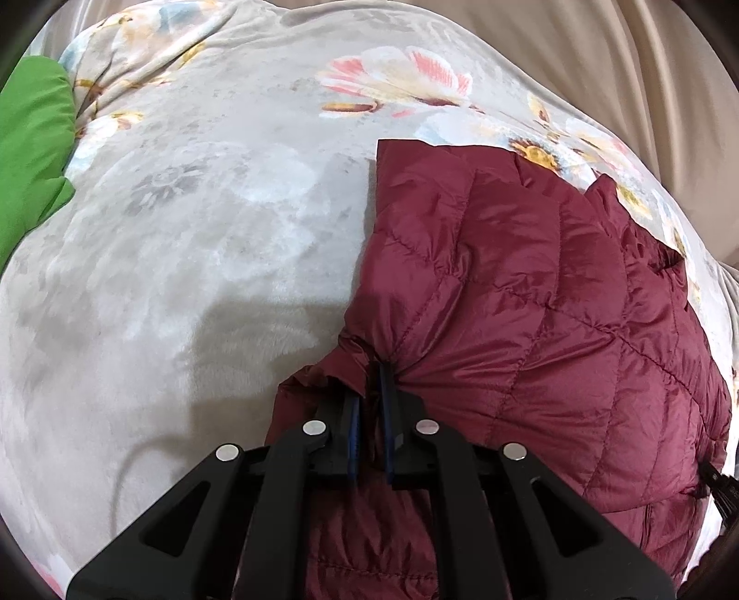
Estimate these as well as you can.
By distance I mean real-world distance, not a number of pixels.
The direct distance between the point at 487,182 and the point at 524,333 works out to 11.2 cm.
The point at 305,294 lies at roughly 13.4 cm from the camera.
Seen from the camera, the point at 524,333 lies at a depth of 13.0 cm.
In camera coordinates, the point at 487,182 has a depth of 17.8 cm.
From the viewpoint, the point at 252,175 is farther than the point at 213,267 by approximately 3.9 cm.
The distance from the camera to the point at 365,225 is 16.2 cm.
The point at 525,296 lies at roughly 13.7 cm from the camera.
